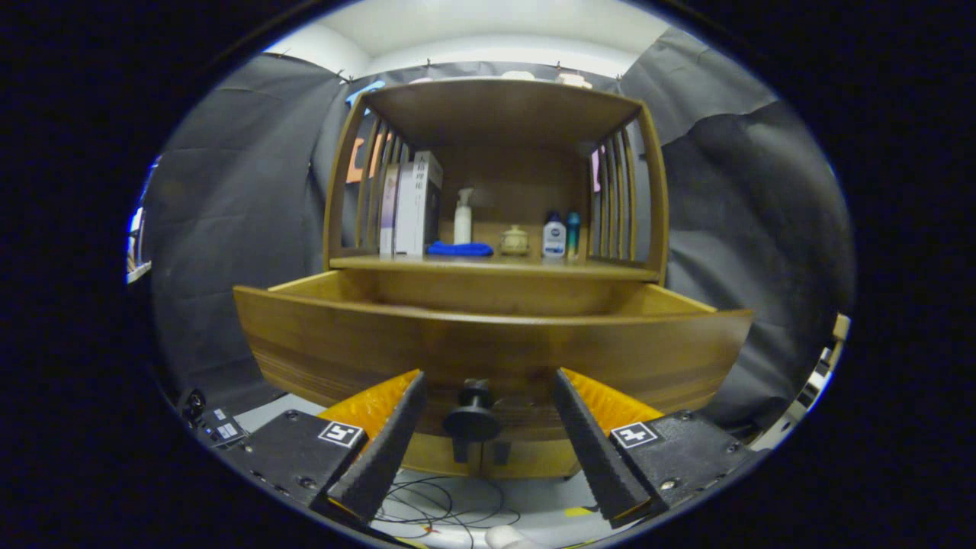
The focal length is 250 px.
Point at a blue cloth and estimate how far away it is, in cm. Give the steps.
Position in the image: (459, 249)
Opposite edges: (428, 249), (493, 251)
Apparent span = sqrt((493 - 428)^2 + (251 - 249)^2) = 65 px
Physical span: about 14.4 cm
Depth = focal length * physical span / apparent span = 250 * 14.4 / 65 = 55.4 cm
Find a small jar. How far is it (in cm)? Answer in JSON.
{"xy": [513, 240], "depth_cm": 59.0}
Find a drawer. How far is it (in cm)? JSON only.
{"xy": [496, 347], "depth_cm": 14.2}
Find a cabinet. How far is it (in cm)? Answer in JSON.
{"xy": [496, 122], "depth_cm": 46.6}
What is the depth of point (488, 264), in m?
0.347
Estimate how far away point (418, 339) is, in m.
0.142
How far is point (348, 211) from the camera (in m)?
0.962
